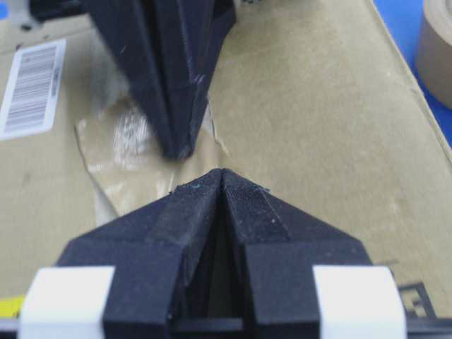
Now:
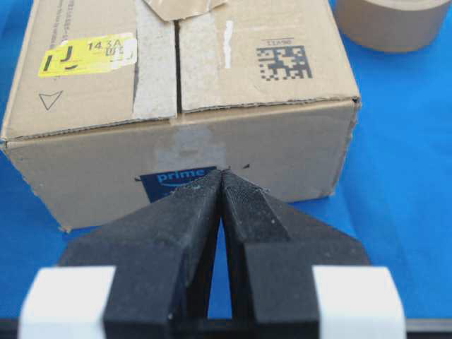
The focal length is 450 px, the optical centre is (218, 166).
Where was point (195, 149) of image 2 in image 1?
out of view
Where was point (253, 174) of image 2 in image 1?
out of view
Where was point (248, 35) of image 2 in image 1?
hidden
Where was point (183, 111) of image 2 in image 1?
out of view
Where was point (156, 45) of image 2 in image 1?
hidden
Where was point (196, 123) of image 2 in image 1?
out of view
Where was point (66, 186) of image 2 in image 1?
out of view
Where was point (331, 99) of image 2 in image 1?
out of view
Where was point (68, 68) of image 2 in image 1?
out of view
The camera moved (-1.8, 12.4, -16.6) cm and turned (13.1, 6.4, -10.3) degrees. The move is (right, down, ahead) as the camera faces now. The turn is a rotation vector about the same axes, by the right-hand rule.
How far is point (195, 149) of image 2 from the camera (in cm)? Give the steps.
In image 1: out of view, so can't triangulate
Depth by eye: about 26.4 cm
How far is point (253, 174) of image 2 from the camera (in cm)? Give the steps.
In image 1: out of view, so can't triangulate
Depth by eye: about 29.2 cm
